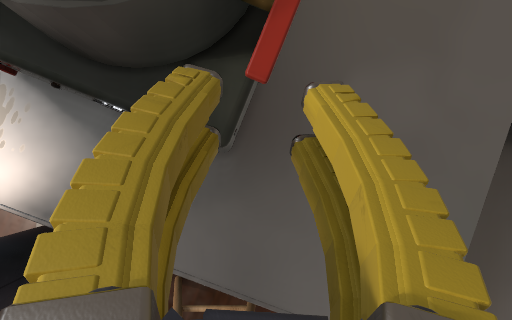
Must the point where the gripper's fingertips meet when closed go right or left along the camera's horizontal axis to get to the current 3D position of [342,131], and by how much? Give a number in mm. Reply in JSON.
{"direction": "right", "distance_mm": 30}

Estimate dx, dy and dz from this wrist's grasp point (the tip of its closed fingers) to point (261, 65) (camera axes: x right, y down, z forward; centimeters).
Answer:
(0.2, -3.4, 2.3)

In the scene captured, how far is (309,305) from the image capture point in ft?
1.013

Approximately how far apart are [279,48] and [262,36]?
0.012m

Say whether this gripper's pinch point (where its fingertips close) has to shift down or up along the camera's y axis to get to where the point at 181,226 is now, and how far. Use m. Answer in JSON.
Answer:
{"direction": "down", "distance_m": 0.045}

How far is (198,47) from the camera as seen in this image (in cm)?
22.3

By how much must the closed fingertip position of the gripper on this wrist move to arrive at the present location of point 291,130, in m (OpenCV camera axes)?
(0.036, -0.012, 0.169)

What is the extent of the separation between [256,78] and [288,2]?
0.048 meters

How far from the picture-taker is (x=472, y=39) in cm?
33.3

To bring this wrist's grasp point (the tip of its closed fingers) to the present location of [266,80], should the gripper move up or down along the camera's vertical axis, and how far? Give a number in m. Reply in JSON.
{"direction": "up", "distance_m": 0.026}

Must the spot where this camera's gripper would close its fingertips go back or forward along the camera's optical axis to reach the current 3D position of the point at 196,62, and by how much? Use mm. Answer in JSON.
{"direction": "forward", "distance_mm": 85}

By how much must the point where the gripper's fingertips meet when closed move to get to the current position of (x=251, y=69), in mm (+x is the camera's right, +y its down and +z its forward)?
(-4, -32, 22)

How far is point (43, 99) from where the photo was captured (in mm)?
299

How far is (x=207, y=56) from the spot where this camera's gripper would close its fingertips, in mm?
113

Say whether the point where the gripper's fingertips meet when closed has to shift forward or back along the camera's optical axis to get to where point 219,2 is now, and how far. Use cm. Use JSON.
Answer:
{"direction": "forward", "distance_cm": 4.0}

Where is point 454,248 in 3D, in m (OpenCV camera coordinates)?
(0.049, 0.022, 0.073)

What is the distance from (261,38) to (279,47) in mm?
11

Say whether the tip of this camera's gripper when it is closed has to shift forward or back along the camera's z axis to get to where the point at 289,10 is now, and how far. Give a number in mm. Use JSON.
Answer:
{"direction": "forward", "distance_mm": 25}

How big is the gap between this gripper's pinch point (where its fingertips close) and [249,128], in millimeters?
167

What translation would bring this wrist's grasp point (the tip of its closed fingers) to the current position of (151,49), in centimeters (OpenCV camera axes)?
(-7.1, -5.4, 5.3)
